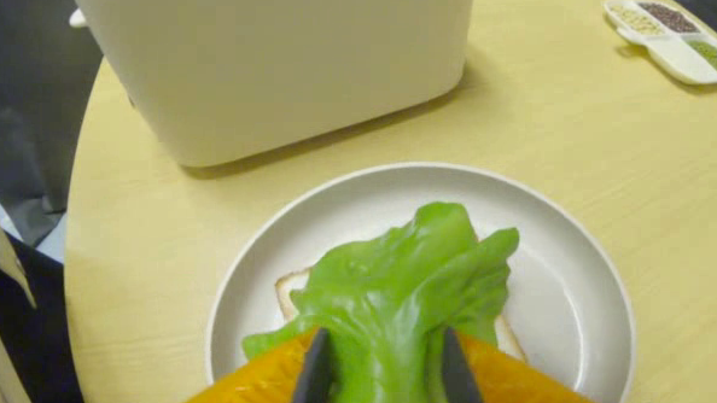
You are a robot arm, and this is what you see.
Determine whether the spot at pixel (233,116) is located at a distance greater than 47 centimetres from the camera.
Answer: No.
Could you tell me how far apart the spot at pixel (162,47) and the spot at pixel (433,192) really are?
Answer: Approx. 15.9 centimetres.
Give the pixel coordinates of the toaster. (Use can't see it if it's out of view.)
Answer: (281,19)
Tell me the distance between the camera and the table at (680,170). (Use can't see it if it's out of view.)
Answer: Approx. 22.0 centimetres.
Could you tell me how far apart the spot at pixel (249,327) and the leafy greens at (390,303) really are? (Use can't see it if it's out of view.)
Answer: Approx. 8.3 centimetres.
